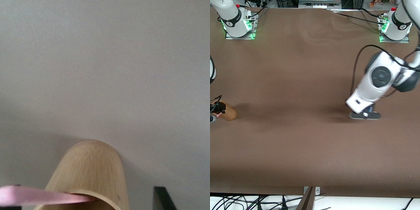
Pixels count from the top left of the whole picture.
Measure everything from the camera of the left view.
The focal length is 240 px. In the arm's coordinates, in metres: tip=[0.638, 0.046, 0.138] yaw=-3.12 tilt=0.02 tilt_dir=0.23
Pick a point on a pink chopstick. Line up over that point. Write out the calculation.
Pink chopstick: pixel (42, 195)
Where the gripper would land: (96, 149)
Offset right in the image ≈ -0.021 m
Offset up in the image ≈ 0.017 m, ignoring height (the point only appears below the landing spot because of the viewpoint)
Image right, in the arm's axes = (cos(yaw), sin(yaw)) = (cos(-3.12), sin(-3.12)) = (-1.000, -0.022)
Image up, in the arm's axes = (-sin(yaw), cos(yaw)) = (0.022, -1.000)
Move = offset right × image right + offset up × image up = -0.021 × (-1.000, -0.022) + 0.017 × (0.022, -1.000) = (0.021, -0.017) m
Target = tip + move = (0.638, 0.046) + (0.021, -0.017) = (0.659, 0.029) m
Distance to move = √(0.021² + (-0.017)²) = 0.027 m
Already lined up (within 0.02 m)? 0.027 ≥ 0.02, so no
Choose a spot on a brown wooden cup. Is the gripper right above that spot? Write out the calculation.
Brown wooden cup: pixel (85, 207)
Where the gripper would land: (96, 149)
Offset right in the image ≈ -0.015 m
Offset up in the image ≈ -0.075 m
Image right, in the arm's axes = (cos(yaw), sin(yaw)) = (cos(-3.12), sin(-3.12)) = (-1.000, -0.022)
Image up, in the arm's axes = (-sin(yaw), cos(yaw)) = (0.022, -1.000)
Move = offset right × image right + offset up × image up = -0.015 × (-1.000, -0.022) + (-0.075) × (0.022, -1.000) = (0.013, 0.075) m
Target = tip + move = (0.638, 0.046) + (0.013, 0.075) = (0.651, 0.121) m
Distance to move = √(0.013² + 0.075²) = 0.076 m
Lined up (within 0.02 m)? 0.076 ≥ 0.02, so no
